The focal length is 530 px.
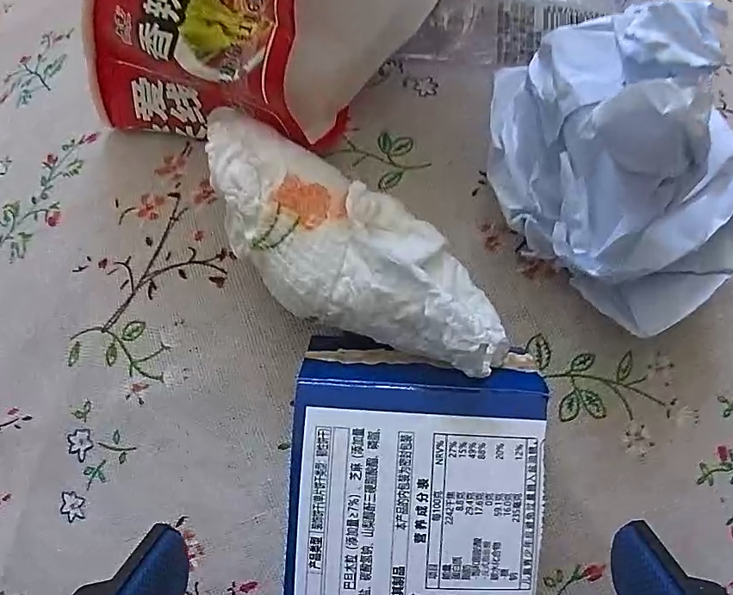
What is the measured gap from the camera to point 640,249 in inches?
4.44

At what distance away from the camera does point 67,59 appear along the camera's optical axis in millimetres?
192

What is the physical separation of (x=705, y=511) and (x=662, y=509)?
0.015 metres

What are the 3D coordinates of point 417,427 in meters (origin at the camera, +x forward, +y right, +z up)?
(0.112, 0.011, -0.028)

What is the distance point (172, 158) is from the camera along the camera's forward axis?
0.543 ft

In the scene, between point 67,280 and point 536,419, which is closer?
point 536,419

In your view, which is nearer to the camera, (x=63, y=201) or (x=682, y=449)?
(x=682, y=449)

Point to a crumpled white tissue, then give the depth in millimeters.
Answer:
(353, 253), 118 millimeters

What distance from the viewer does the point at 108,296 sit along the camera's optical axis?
0.488ft

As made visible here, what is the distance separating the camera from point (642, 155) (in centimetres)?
8.7

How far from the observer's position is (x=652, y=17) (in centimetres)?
8.3

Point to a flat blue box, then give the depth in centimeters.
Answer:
[413, 572], 10.1 centimeters

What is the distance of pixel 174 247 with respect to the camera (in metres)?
0.153

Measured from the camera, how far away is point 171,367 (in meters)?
0.139

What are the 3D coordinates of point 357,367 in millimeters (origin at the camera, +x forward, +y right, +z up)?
(120, -2, -16)

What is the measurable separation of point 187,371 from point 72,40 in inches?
6.92

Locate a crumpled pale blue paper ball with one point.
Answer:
[620,158]

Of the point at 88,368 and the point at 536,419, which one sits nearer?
the point at 536,419

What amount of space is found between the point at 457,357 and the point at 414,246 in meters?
0.027

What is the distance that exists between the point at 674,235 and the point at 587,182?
0.080 feet
